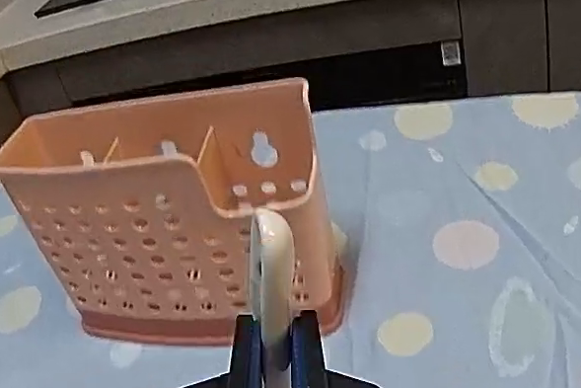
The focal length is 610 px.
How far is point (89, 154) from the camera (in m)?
0.39
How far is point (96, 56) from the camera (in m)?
0.86
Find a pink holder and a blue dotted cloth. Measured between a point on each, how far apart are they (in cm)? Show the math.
Pink holder: pixel (139, 199), depth ≈ 31.9 cm
Blue dotted cloth: pixel (561, 311), depth ≈ 33.9 cm
Gap in the image plane ≈ 25.6 cm
Depth gap = 33.9 − 31.9 = 2.0 cm
Distance = √(gap in the image plane² + depth gap²) = √(25.6² + 2.0²) = 25.7 cm
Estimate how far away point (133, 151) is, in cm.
37.9
